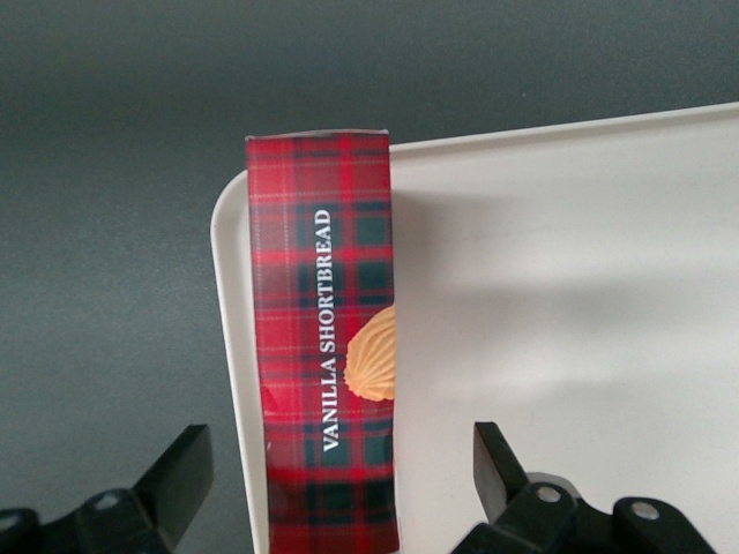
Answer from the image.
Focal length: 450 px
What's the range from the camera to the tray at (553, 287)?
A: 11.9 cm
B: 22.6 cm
B
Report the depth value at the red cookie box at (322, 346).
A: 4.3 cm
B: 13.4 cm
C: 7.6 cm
B
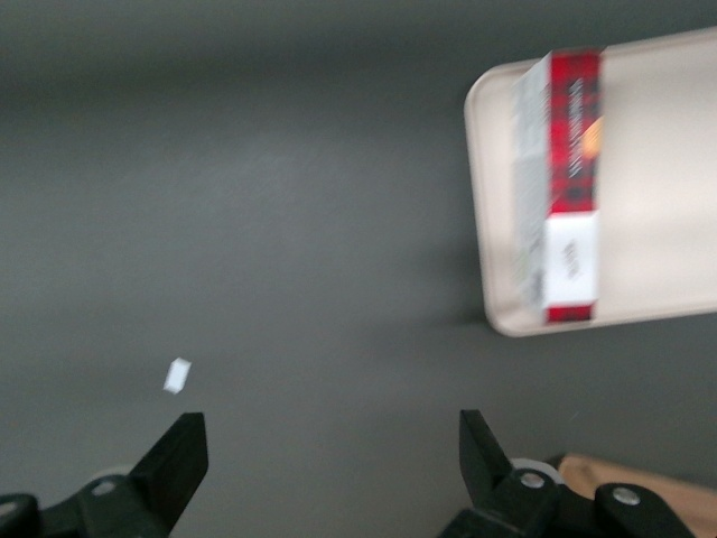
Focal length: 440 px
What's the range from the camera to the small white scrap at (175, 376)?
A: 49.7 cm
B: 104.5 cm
A
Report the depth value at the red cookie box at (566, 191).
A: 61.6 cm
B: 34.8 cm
B
